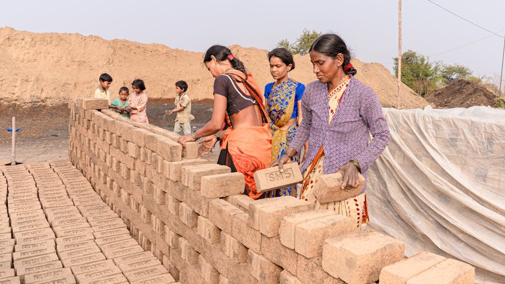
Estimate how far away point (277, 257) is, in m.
1.98
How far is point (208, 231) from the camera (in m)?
2.66
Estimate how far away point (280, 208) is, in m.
2.04
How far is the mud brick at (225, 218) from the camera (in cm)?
252.9
